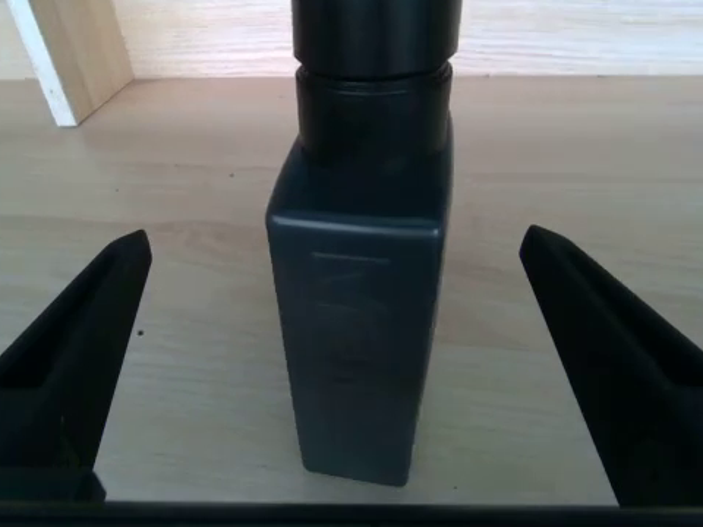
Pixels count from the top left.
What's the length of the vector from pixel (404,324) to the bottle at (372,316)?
0.7 centimetres
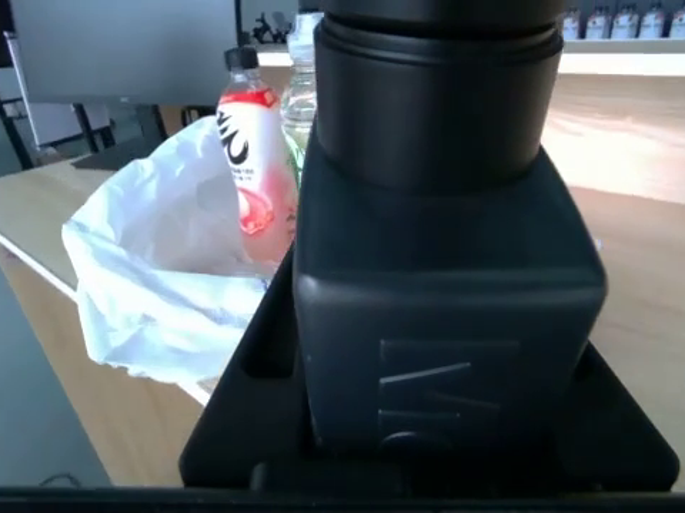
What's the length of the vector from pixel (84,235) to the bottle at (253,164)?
16.0 centimetres
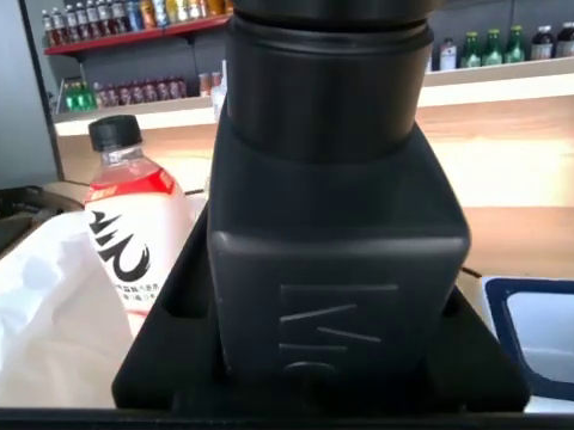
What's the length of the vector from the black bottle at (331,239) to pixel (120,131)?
21.6 centimetres
